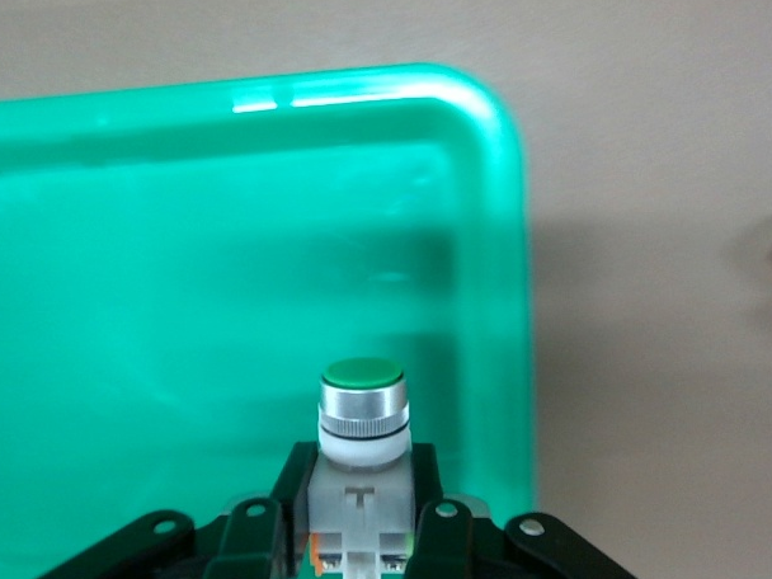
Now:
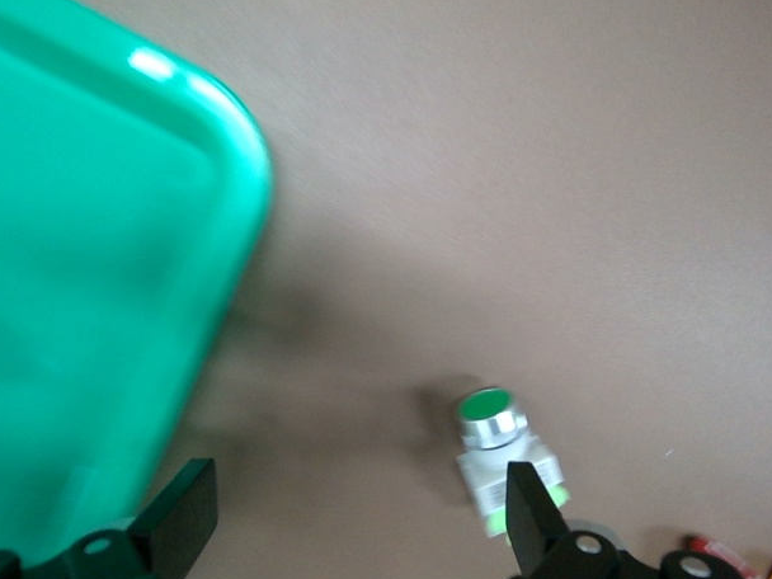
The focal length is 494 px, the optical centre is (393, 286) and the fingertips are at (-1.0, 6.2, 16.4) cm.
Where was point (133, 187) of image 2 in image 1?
[390, 205]
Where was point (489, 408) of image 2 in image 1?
out of view
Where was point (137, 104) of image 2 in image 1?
[365, 133]
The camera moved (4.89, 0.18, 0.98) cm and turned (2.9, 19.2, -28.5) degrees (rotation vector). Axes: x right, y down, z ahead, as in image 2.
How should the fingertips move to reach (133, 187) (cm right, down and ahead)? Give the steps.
Match in image 1: (390, 205)
Lens distortion: small
With the camera's turn undone = (390, 205) rotated by (-2.9, -19.2, 28.5) degrees = (261, 194)
Parallax in x = 261 - 133 = 128 px
Pixels from centre = 261 - 393 = -132 px
Depth = (focal length * move right - pixels from centre * move ahead) / parallax = (494 * 4.89 - (-132) * 0.98) / 128 = (2415.66 - (-129.36)) / 128 = 2545.02 / 128 = 19.9 cm
Right of the camera = (x - centre x) * depth / focal length = (133 - 393) * 19.9 / 494 = -10.5 cm
Down from the camera = (y - centre y) * depth / focal length = (187 - 286) * 19.9 / 494 = -4.0 cm
From the fingertips = (right, down, depth) - fingertips = (-10.5, -4.0, 19.9) - (-1.0, 6.2, 16.4) = (-9.5, -10.2, 3.5) cm
Between the fingers? no
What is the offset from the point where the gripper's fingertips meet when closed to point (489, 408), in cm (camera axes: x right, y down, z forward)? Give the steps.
Match in image 1: out of view, so can't triangulate
Estimated depth ≈ 22.0 cm
Right of the camera = (x - centre x) * depth / focal length = (489 - 393) * 22.0 / 494 = 4.3 cm
Down from the camera = (y - centre y) * depth / focal length = (408 - 286) * 22.0 / 494 = 5.4 cm
From the fingertips = (right, down, depth) - fingertips = (4.3, 5.4, 22.0) - (-1.0, 6.2, 16.4) = (5.3, -0.8, 5.6) cm
Between the fingers? no
